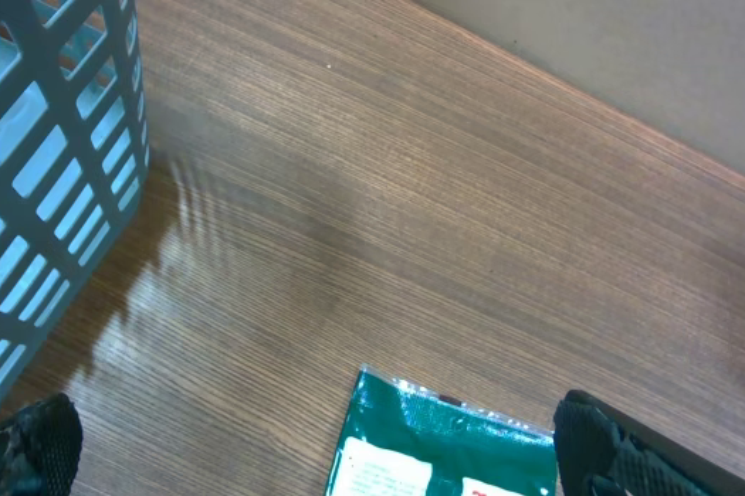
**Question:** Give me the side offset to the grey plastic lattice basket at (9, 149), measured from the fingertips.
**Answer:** For the grey plastic lattice basket at (9, 149): 0.101 metres to the left.

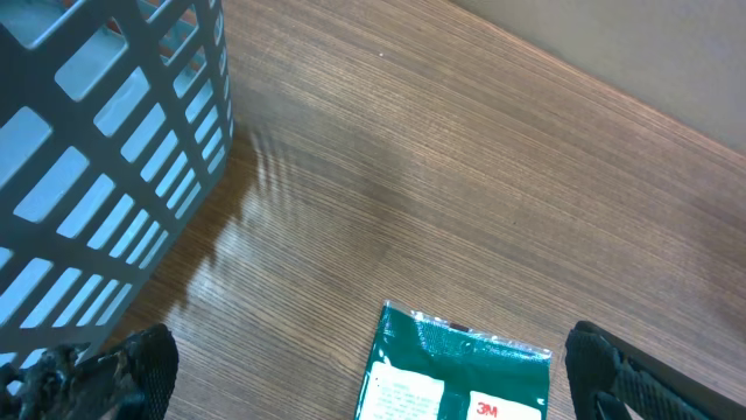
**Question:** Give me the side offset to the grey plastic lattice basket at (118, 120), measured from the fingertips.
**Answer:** For the grey plastic lattice basket at (118, 120): 0.098 metres to the left.

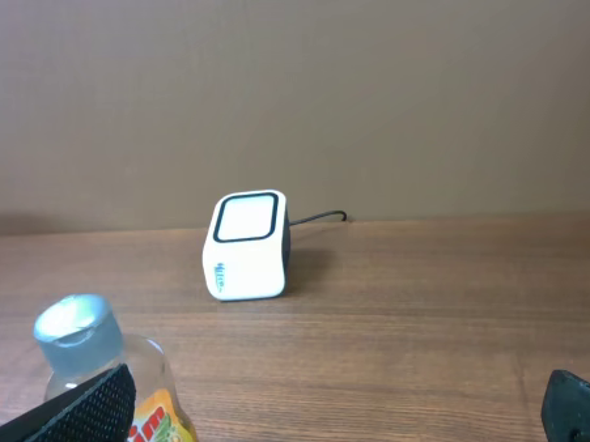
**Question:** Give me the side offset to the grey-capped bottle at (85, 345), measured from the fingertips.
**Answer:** For the grey-capped bottle at (85, 345): 0.104 metres to the left.

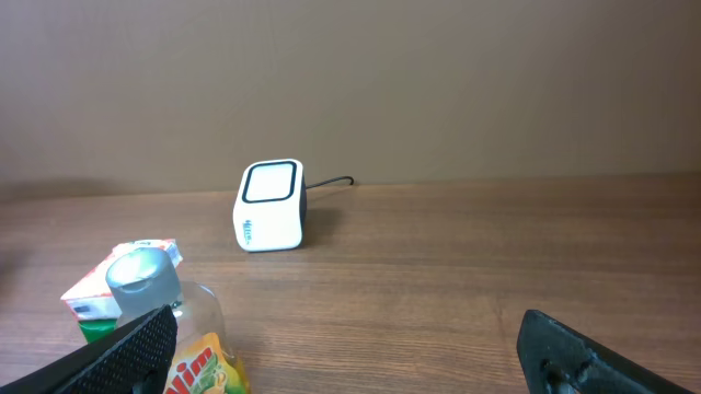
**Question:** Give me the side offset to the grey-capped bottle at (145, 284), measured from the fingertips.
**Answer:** For the grey-capped bottle at (145, 284): 0.100 metres to the left.

